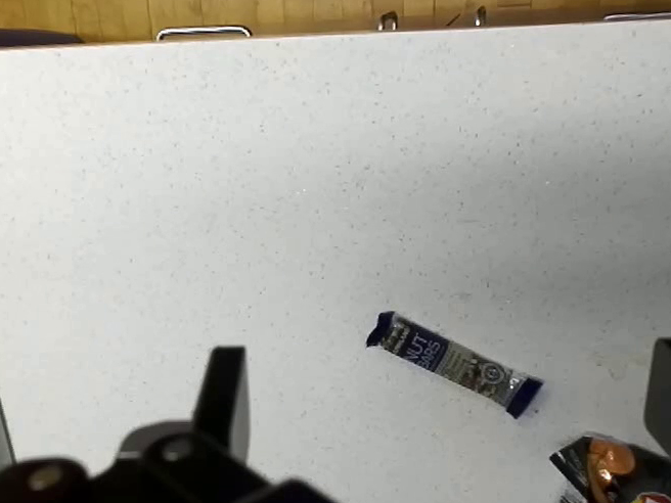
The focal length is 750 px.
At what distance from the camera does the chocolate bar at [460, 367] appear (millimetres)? roughly 719mm
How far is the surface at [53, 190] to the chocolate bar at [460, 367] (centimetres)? roughly 44.3cm
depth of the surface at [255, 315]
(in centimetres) roughly 75.0cm
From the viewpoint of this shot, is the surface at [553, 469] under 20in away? no
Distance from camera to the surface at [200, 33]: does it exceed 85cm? yes
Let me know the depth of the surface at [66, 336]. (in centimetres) roughly 81.4cm
